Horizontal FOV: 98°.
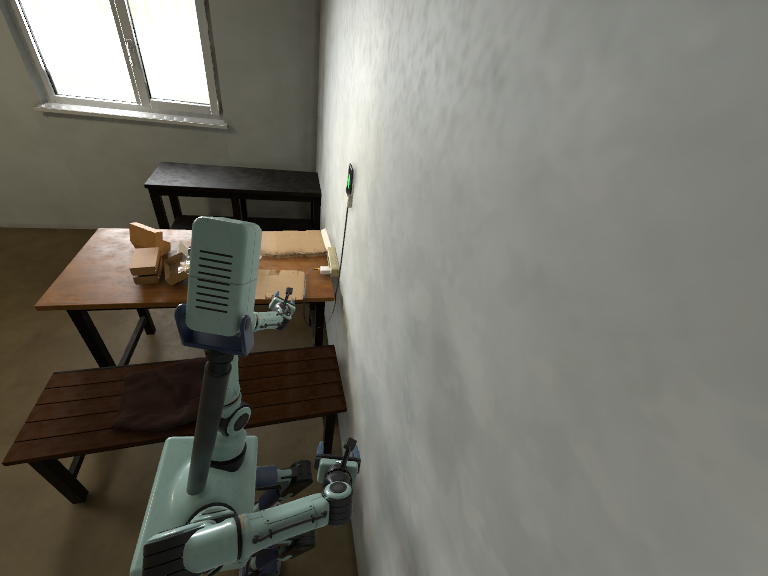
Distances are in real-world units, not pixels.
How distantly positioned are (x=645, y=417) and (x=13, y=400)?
2.674 meters

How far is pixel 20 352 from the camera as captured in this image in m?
1.980

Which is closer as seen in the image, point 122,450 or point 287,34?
point 122,450

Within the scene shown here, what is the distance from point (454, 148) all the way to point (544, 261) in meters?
0.265

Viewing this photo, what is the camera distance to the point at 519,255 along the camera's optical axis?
1.234 feet

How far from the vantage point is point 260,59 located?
2511mm

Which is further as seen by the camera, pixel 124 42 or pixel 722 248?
pixel 124 42

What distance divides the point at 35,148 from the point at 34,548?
2737 mm

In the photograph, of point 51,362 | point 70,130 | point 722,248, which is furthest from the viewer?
point 70,130

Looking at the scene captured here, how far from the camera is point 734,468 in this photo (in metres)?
0.196

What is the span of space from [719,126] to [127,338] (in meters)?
2.745

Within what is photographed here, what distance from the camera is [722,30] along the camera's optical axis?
197 millimetres

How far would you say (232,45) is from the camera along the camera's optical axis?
2424mm

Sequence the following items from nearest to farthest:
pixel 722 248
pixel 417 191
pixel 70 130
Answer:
pixel 722 248
pixel 417 191
pixel 70 130

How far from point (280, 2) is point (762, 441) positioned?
10.277 feet

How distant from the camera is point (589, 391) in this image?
291 millimetres

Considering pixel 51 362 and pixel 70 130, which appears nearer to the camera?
pixel 51 362

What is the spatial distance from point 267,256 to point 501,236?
1630 mm

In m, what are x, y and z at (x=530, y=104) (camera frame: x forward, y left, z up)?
(0.354, -0.155, 0.194)

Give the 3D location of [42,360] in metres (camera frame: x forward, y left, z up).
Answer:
(1.962, 2.003, -0.425)

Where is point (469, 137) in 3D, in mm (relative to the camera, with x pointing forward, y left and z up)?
(474, -121, 213)

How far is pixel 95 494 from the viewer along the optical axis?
1503mm

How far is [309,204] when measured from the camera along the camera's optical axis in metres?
3.320
